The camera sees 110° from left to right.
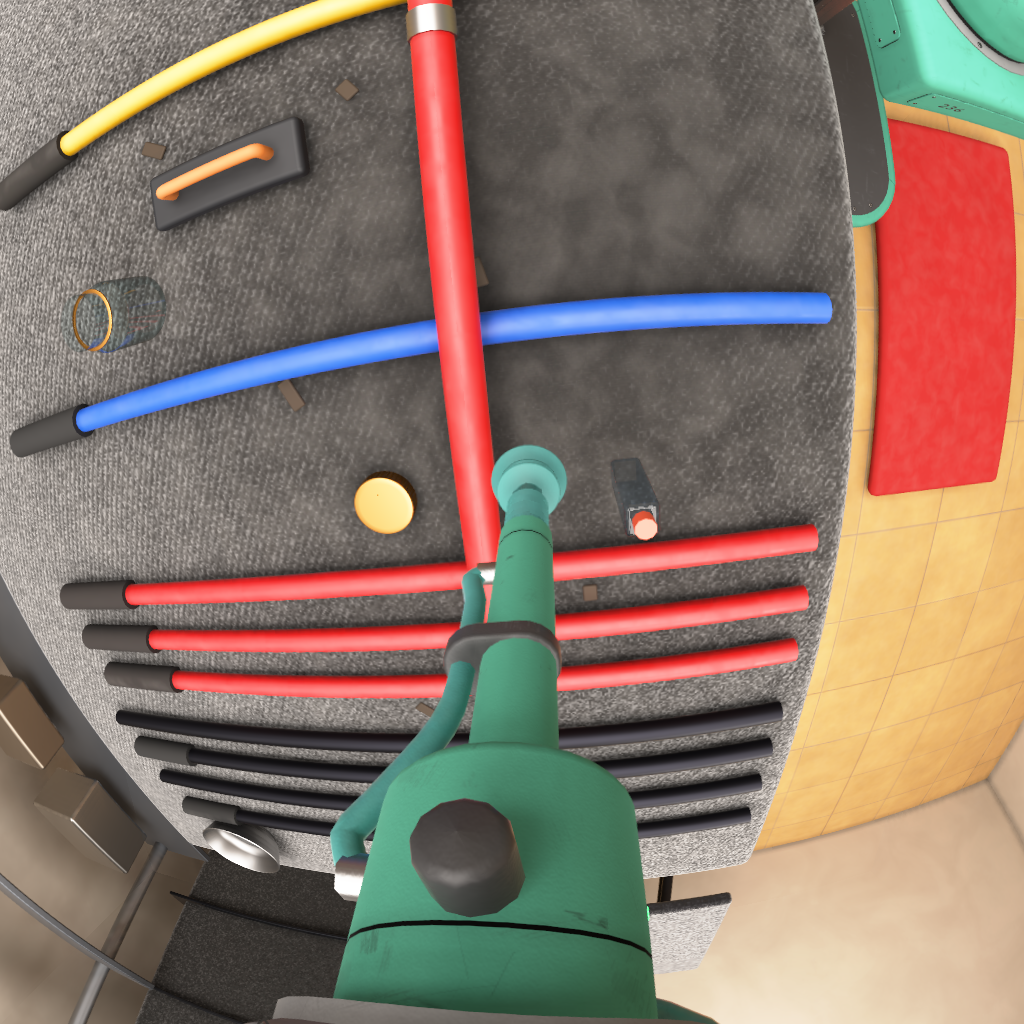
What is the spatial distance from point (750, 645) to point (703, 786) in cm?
25.1

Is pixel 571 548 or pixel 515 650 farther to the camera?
pixel 571 548

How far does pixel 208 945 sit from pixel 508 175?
1920 mm

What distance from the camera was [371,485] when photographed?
0.451m

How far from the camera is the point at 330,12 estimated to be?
26.8 centimetres

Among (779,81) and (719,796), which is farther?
(719,796)

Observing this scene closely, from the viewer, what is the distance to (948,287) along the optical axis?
2.921 feet

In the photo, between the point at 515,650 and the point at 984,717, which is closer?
the point at 515,650

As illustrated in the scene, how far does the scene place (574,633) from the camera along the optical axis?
49.6 centimetres

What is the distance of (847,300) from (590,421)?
25.4 cm

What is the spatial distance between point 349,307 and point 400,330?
5.7cm

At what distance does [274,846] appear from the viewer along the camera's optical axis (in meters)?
0.769

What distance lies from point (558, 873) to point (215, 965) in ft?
5.869

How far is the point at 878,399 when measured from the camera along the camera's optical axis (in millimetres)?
1052

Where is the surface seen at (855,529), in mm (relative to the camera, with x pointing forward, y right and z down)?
(1231, 930, 47)

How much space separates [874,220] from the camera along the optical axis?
692 millimetres

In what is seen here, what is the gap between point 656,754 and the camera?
1.994 ft

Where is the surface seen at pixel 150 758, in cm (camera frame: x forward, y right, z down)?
(73.3, -65.4, 44.6)

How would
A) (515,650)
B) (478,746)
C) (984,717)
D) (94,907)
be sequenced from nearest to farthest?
(478,746) → (515,650) → (94,907) → (984,717)

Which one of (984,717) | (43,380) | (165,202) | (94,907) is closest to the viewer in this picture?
(165,202)

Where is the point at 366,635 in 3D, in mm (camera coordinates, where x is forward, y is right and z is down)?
(521, -149, 127)

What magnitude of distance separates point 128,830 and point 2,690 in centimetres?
56.7

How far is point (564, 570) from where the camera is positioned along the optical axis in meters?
0.466
